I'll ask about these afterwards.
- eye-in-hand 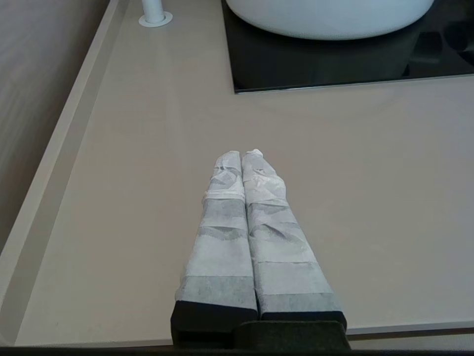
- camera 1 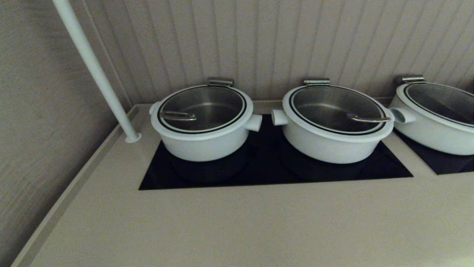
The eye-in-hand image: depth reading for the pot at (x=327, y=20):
43 cm
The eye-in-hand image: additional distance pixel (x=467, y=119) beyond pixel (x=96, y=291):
11 cm
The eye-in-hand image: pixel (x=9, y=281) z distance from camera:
23 cm
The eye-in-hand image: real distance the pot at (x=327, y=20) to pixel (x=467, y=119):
20 cm
